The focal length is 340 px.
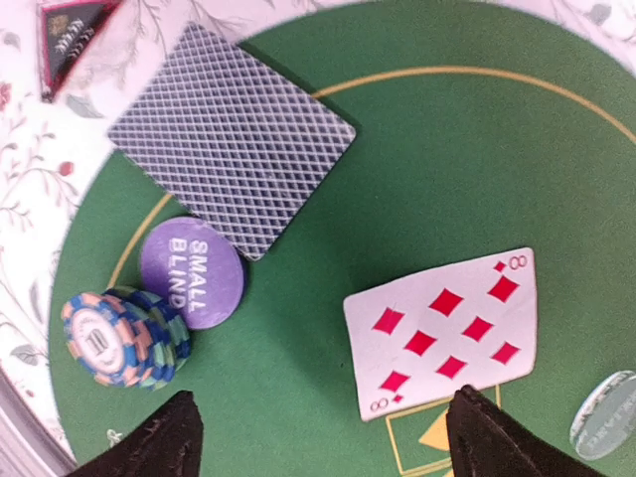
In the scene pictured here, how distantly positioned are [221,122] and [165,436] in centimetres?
10.9

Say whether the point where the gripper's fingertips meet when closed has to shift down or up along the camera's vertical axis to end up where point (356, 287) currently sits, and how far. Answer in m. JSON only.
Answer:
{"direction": "up", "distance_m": 0.033}

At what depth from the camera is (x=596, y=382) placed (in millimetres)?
129

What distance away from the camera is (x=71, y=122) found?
12.8 centimetres

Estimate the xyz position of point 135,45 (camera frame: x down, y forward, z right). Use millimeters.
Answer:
(-88, 122, -84)

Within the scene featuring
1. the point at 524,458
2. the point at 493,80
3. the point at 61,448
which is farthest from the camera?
the point at 61,448

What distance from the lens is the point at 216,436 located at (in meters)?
0.14

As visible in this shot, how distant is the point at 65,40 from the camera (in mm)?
120

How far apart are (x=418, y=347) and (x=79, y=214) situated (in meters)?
0.16

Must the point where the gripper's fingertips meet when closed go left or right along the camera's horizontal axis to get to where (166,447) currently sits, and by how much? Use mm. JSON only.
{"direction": "left", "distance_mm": 41}

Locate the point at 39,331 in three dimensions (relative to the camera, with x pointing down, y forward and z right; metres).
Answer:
(0.055, 0.144, -0.163)

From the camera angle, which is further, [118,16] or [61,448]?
[61,448]

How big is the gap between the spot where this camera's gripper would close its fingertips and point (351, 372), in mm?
42

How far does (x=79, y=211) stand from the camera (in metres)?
0.13

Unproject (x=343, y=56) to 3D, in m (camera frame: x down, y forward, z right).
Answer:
(-0.069, 0.118, 0.009)

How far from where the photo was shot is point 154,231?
126mm

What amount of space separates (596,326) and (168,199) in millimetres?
208

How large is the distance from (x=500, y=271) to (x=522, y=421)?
0.283 feet

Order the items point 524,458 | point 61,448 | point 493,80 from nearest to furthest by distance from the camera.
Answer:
point 524,458
point 493,80
point 61,448

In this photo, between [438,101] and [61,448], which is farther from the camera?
[61,448]

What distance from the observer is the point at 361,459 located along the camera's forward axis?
0.14 meters

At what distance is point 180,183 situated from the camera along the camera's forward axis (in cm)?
12.0

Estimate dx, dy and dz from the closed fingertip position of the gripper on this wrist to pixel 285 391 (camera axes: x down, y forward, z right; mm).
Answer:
(14, 43, -16)

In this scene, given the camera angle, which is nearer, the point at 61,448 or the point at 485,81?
the point at 485,81

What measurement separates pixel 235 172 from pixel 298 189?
0.083 ft

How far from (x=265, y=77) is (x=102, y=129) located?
80 mm

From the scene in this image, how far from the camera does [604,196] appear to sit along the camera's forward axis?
118 mm
